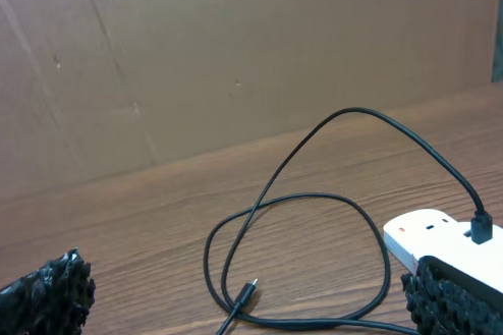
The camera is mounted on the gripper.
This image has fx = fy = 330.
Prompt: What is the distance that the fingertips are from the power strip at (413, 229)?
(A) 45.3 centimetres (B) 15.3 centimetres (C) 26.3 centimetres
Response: C

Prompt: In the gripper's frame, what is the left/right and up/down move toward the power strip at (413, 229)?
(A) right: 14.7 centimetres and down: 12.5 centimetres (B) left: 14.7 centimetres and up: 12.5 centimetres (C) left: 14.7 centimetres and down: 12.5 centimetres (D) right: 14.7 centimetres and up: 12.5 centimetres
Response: A

